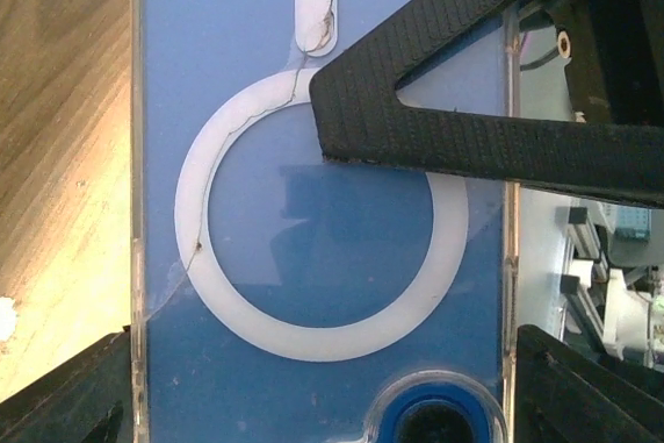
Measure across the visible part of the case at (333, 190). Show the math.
True size ≈ 7.2 cm
Edge pixels: (134, 190), (514, 190)
Size in pixels = 514 - 134 = 380 px
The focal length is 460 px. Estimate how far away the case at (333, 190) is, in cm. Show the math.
Depth = focal length × true size / size in pixels = 460 × 7.2 / 380 = 8.7 cm
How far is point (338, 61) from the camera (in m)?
0.08
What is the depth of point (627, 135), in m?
0.07
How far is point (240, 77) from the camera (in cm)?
8.7
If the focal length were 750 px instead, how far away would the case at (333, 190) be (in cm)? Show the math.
Depth = focal length × true size / size in pixels = 750 × 7.2 / 380 = 14.2 cm
